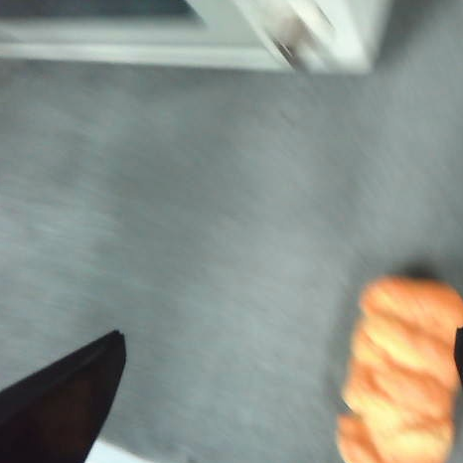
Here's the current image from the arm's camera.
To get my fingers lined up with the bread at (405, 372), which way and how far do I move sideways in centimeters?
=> 5.9 cm right.
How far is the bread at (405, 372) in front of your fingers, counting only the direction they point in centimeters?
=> Around 8.6 cm.
